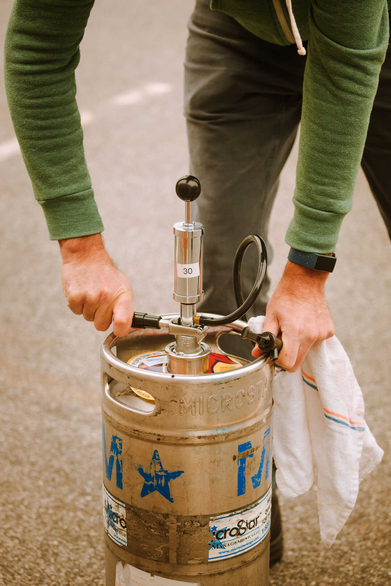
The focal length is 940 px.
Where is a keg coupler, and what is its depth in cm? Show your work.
Position in the image: (193, 293)
Edges: (197, 179), (202, 372)
Size in pixels = √((202 - 197)² + (372 - 179)²) = 193 px
Physical size ≈ 26.5 cm
Depth = focal length × physical size / size in pixels = 940 × 26.5 / 193 = 129.1 cm
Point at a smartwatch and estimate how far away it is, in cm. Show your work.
Position in the image: (313, 260)
Edges: (288, 255), (334, 265)
Size in pixels = √((334 - 288)² + (265 - 255)²) = 47 px
Physical size ≈ 6.7 cm
Depth = focal length × physical size / size in pixels = 940 × 6.7 / 47 = 134.0 cm
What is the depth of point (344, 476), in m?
1.392
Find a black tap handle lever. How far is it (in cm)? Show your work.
Position in the image: (264, 341)
Edges: (242, 330), (280, 350)
Size in pixels = √((280 - 242)² + (350 - 330)²) = 43 px
Physical size ≈ 5.7 cm
Depth = focal length × physical size / size in pixels = 940 × 5.7 / 43 = 124.6 cm
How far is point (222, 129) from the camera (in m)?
1.574
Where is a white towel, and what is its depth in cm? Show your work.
Position in the image: (322, 432)
Edges: (310, 349), (331, 544)
Size in pixels = √((331 - 310)² + (544 - 349)²) = 196 px
Physical size ≈ 29.4 cm
Depth = focal length × physical size / size in pixels = 940 × 29.4 / 196 = 141.0 cm
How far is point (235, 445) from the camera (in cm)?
125.1
